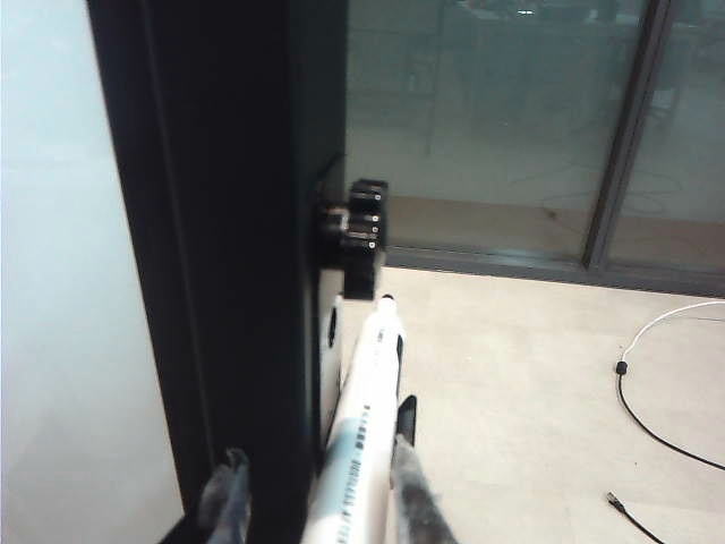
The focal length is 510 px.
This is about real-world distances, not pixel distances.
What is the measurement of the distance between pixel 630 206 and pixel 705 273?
1.326 ft

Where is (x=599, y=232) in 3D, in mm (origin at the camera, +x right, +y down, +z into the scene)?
(789, -128, 1768)

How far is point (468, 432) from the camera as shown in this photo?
124.9cm

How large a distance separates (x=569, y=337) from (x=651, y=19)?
0.94 m

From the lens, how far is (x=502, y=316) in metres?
1.69

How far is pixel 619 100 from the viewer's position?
1.58m

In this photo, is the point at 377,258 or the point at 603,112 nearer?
the point at 377,258

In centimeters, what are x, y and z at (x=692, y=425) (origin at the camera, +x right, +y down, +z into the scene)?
(82.3, 39.5, 131.5)

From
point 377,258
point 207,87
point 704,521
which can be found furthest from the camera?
point 704,521

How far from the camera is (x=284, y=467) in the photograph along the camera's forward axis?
106 mm

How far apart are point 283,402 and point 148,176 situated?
4.7cm

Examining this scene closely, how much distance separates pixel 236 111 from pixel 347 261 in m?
0.03

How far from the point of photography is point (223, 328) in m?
0.09

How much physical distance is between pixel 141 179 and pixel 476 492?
1159 mm

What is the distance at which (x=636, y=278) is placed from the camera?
73.04 inches

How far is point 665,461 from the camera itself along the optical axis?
1.20m

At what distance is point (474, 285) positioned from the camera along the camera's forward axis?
6.087 ft

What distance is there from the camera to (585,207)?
69.53 inches

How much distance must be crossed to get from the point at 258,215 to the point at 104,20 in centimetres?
3.5

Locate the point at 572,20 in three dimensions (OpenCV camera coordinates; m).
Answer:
(0.582, -0.713, 1.480)

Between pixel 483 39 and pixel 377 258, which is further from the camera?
pixel 483 39

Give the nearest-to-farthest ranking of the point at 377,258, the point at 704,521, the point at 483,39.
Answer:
the point at 377,258 < the point at 704,521 < the point at 483,39

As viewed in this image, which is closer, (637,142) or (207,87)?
(207,87)
